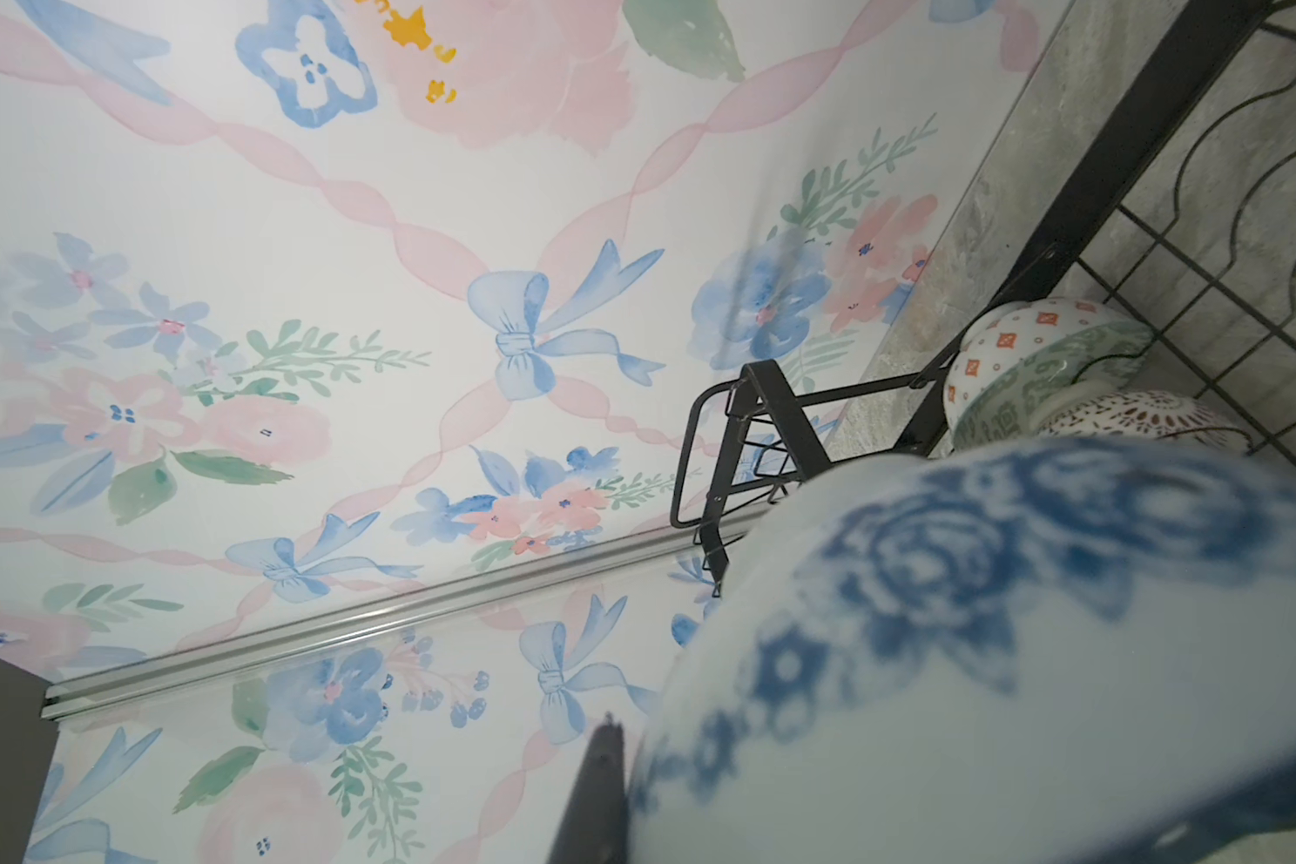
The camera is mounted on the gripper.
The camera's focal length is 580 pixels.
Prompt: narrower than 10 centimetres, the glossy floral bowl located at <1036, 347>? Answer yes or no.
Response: yes

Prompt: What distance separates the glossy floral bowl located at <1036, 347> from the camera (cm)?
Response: around 31.7 centimetres

